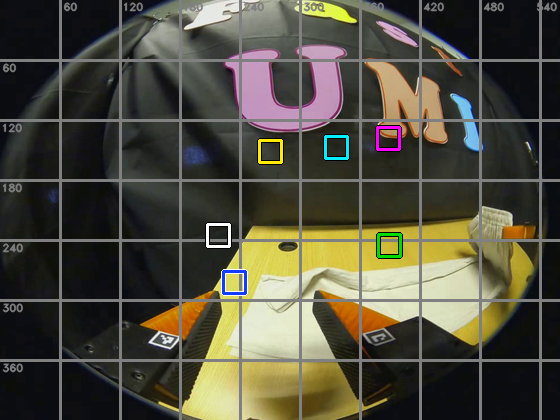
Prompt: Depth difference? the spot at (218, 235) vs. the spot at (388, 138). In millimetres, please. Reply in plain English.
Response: About 160 mm further away.

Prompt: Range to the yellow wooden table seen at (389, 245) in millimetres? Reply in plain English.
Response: I'd say 452 mm.

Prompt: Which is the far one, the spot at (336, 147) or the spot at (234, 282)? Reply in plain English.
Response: The spot at (336, 147) is more distant.

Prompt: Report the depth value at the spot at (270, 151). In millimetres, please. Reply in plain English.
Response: Close to 465 mm.

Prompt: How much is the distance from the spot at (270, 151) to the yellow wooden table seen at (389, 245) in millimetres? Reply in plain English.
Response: Roughly 437 mm in a straight line.

